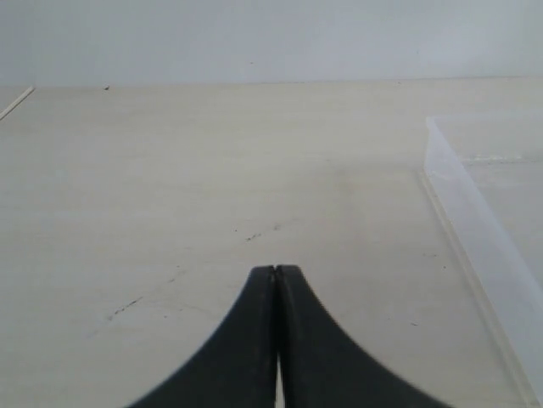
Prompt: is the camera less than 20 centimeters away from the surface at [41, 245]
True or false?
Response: false

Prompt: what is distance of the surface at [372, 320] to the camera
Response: 30.2 centimeters.

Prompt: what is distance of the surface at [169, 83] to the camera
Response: Roughly 65.7 centimeters.

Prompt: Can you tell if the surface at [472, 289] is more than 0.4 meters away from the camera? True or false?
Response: false

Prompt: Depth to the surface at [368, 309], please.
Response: The surface at [368, 309] sits about 30.9 centimeters away.

